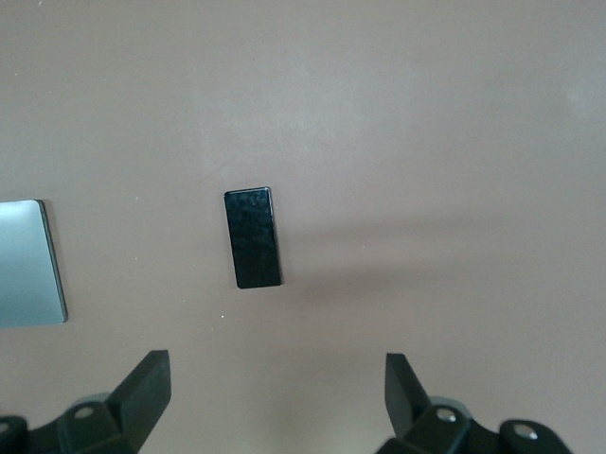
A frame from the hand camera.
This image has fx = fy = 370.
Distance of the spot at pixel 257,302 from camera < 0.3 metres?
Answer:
no
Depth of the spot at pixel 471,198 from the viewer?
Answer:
0.557 metres
